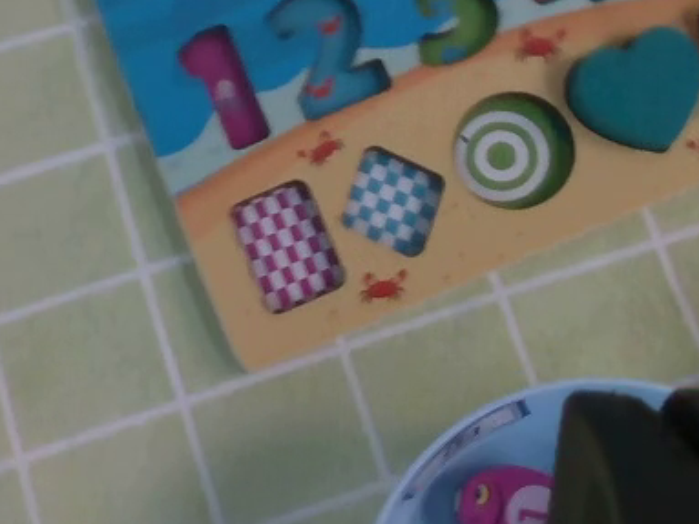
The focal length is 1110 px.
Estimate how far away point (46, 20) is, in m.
0.35
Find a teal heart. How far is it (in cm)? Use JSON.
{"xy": [632, 92], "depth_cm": 32.3}
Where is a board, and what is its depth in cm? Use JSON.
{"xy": [429, 31], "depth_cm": 33.8}
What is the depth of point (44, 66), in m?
0.35
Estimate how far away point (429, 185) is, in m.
0.33
